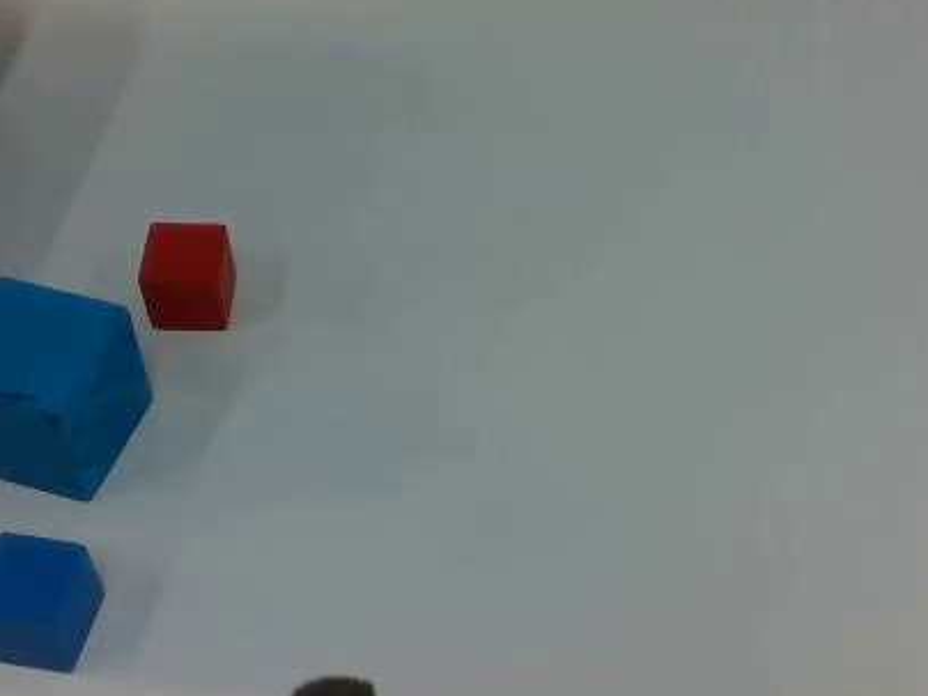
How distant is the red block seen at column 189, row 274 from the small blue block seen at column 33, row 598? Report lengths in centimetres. 14.4 cm.
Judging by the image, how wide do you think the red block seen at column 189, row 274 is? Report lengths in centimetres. 3.6 cm.
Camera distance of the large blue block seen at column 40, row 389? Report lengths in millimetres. 454 mm.
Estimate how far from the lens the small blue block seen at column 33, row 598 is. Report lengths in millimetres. 428 mm.
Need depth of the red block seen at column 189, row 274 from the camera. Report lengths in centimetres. 52.0 cm.
